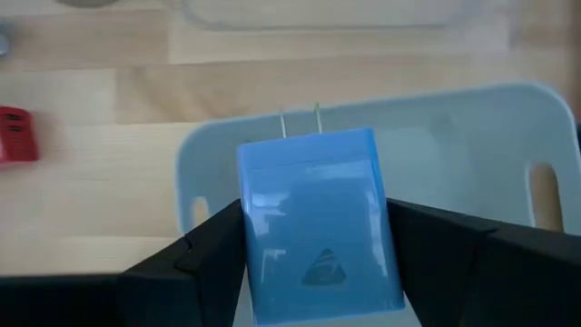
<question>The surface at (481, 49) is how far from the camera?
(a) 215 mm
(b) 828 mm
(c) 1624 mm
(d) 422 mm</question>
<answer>(a) 215 mm</answer>
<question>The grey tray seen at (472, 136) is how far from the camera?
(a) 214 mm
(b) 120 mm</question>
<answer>(a) 214 mm</answer>
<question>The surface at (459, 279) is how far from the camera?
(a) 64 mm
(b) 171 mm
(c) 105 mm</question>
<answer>(a) 64 mm</answer>
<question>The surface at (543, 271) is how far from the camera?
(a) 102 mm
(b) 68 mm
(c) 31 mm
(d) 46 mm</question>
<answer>(d) 46 mm</answer>
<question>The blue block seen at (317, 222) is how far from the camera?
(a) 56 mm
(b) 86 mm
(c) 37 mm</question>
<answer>(b) 86 mm</answer>
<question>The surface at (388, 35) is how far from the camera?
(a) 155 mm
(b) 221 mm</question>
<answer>(b) 221 mm</answer>
